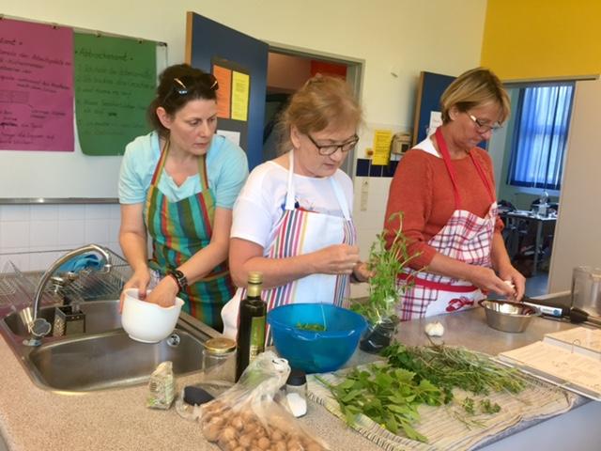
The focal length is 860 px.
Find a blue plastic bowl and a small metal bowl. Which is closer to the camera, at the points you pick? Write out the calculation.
Blue plastic bowl: pixel (315, 342), depth: about 222.3 cm
Small metal bowl: pixel (507, 315), depth: about 279.6 cm
Depths: 222.3 < 279.6
Closer to the camera: blue plastic bowl
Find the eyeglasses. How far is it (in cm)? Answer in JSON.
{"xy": [192, 84], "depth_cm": 271.6}
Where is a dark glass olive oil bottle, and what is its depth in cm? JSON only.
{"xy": [251, 324], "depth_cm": 213.0}
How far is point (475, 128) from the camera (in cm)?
298.1
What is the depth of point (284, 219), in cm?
256.0
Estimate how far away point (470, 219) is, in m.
2.998
